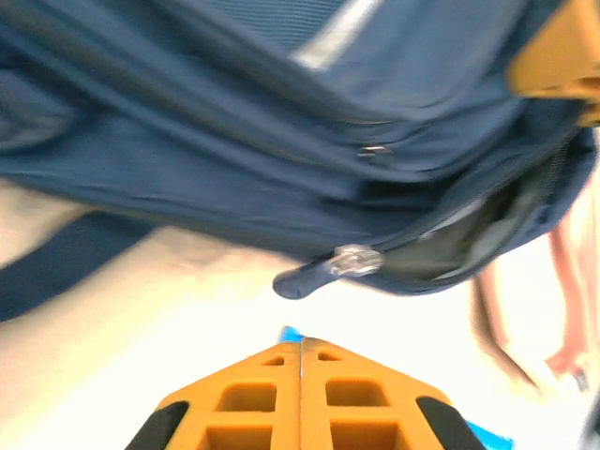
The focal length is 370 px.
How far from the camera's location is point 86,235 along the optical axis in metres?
0.16

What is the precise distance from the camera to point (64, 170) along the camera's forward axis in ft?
0.46

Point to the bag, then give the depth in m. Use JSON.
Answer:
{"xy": [234, 159], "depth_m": 0.145}

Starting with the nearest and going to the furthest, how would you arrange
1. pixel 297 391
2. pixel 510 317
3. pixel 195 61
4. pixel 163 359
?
1. pixel 297 391
2. pixel 195 61
3. pixel 163 359
4. pixel 510 317

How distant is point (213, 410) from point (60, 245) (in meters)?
0.13

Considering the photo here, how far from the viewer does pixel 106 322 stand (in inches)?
6.07

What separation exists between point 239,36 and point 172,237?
99 mm

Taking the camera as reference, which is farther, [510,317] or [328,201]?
[510,317]

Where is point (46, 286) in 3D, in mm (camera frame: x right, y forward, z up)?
(-102, 147, -26)

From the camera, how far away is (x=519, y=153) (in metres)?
0.17

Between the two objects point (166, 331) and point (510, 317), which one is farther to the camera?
point (510, 317)

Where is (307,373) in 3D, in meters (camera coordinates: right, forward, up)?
(0.002, 0.073, -0.030)

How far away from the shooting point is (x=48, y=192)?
14.7 centimetres

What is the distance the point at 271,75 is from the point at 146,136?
59mm

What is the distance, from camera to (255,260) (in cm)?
19.1

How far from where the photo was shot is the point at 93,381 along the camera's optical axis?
14.7cm

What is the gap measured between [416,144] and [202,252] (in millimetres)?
110

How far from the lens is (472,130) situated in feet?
0.51
